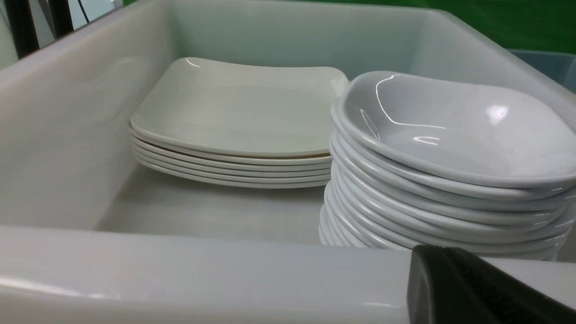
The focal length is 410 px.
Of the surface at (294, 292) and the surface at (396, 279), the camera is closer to the surface at (396, 279).
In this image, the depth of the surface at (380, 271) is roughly 13.1 centimeters.
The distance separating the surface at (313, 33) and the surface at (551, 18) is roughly 35.9 centimeters.
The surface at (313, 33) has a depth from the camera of 56.1 centimeters.
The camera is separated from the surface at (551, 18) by 60.4 centimeters.
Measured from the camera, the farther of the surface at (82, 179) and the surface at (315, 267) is the surface at (82, 179).
